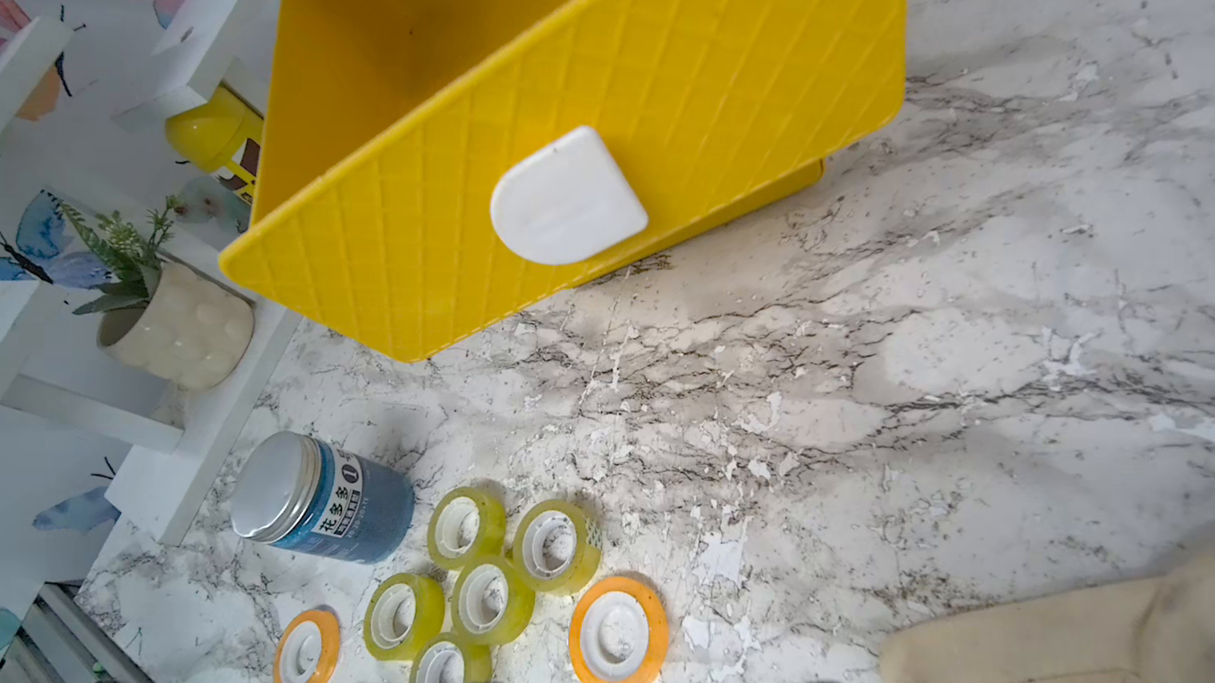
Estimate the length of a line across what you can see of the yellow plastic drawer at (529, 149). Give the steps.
True size ≈ 18.0 cm
Endpoints: (263, 149), (834, 149)
Apparent size = 834 - 263 = 571 px
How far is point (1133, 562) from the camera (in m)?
0.206
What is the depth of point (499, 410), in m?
0.374
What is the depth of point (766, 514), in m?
0.271
